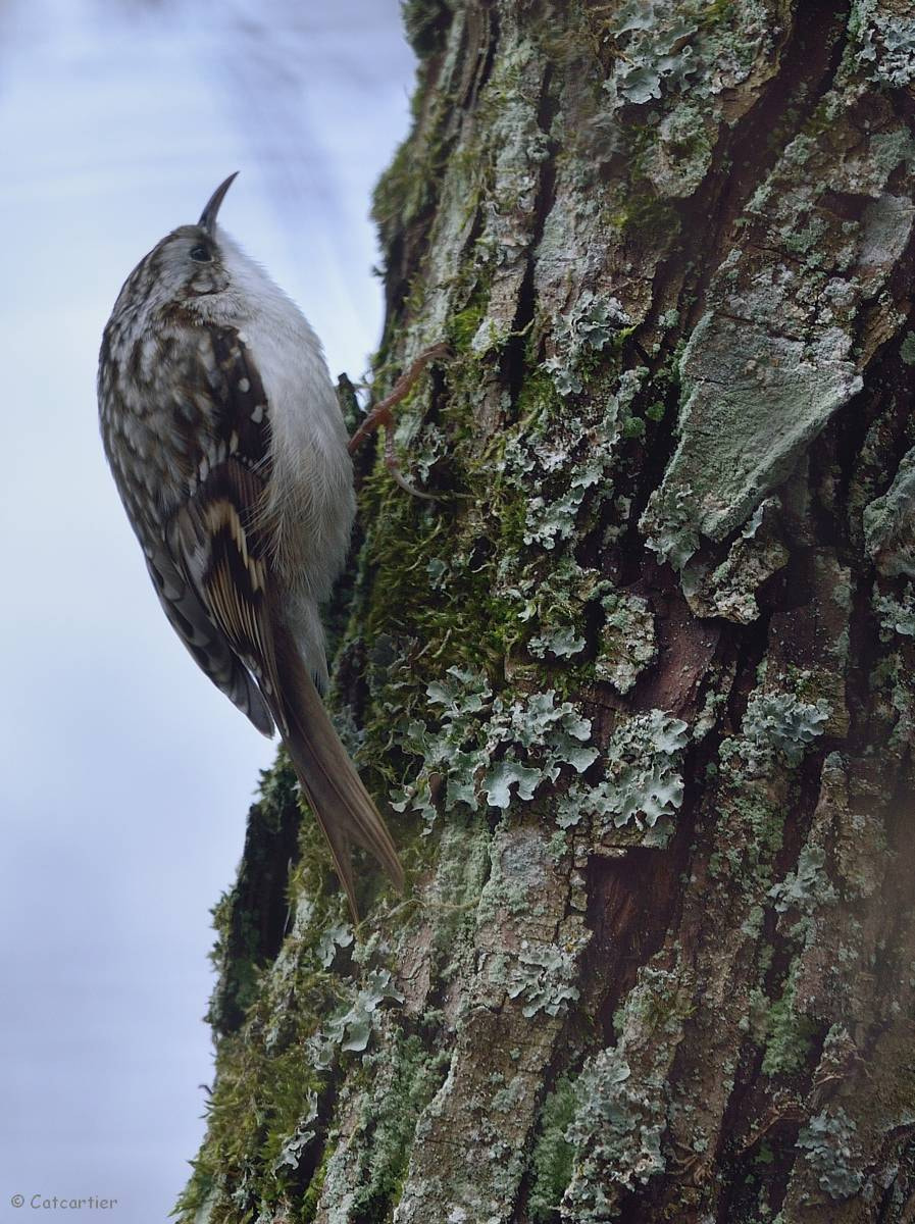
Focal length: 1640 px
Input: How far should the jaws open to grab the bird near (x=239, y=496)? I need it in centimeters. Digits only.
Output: 3.4
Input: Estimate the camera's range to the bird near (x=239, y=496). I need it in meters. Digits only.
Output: 0.246
